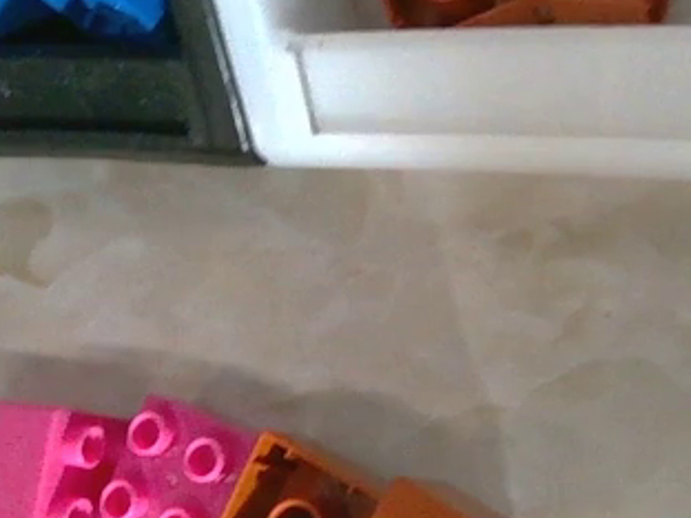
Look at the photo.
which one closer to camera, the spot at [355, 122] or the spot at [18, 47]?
spot at [355, 122]
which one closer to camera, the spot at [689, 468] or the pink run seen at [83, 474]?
spot at [689, 468]
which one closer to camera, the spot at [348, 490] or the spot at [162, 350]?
spot at [348, 490]
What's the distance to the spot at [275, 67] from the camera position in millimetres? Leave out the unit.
179
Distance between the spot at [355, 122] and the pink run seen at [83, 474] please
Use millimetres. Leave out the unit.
101
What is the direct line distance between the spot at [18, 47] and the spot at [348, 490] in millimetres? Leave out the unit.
130
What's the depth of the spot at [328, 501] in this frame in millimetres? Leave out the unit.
180
